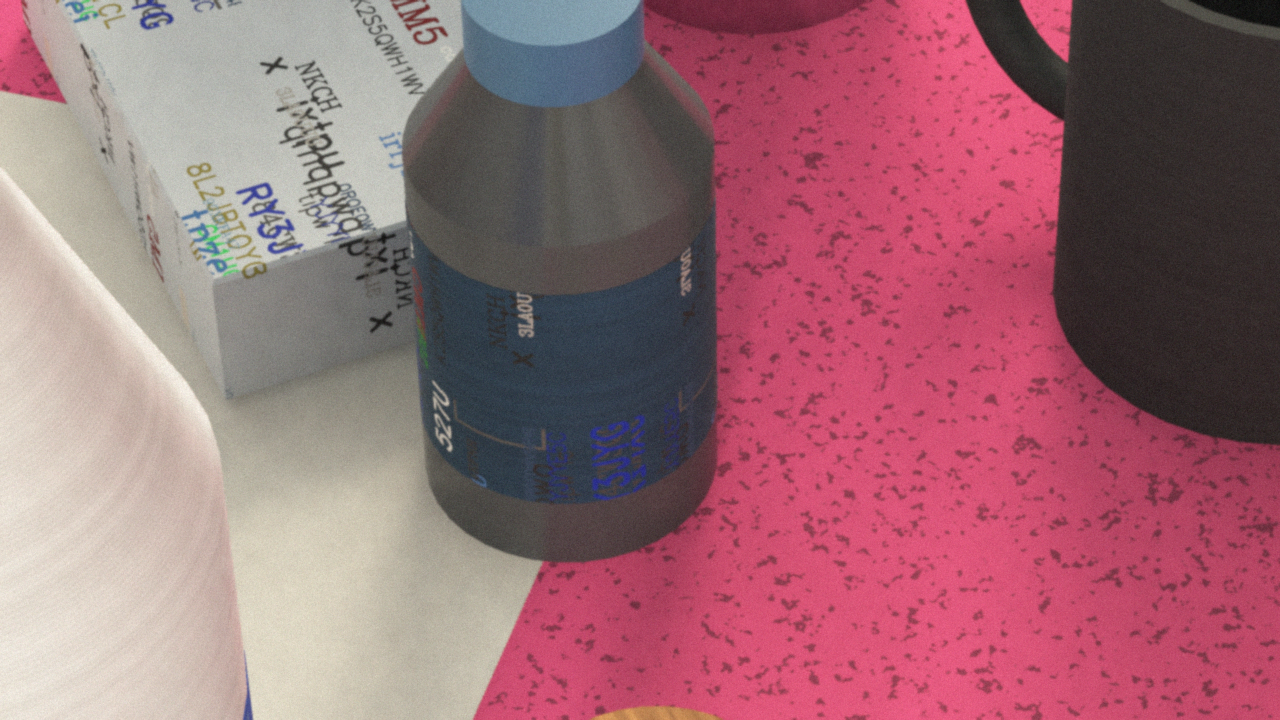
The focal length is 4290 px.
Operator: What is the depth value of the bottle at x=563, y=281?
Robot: roughly 71.0 cm
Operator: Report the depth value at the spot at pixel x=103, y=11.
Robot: roughly 82.3 cm
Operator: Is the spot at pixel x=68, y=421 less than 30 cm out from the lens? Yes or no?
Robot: no
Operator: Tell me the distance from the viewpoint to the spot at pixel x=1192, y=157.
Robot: roughly 73.5 cm
